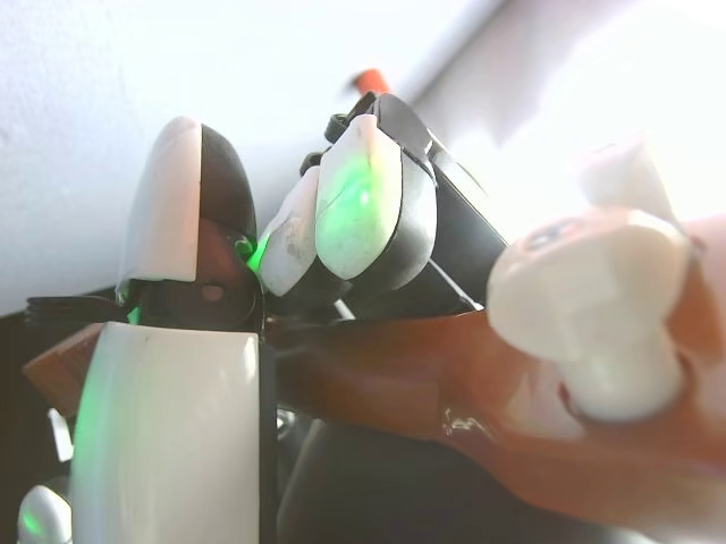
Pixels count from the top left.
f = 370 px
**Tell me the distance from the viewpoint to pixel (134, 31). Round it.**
Looks like 22 cm.

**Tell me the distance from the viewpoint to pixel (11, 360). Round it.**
Looks like 50 cm.

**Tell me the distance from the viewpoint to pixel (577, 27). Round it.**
Looks like 32 cm.

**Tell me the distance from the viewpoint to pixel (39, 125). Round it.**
Looks like 25 cm.

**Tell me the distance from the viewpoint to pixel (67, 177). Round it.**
Looks like 31 cm.

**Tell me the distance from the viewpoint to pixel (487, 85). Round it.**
Looks like 39 cm.

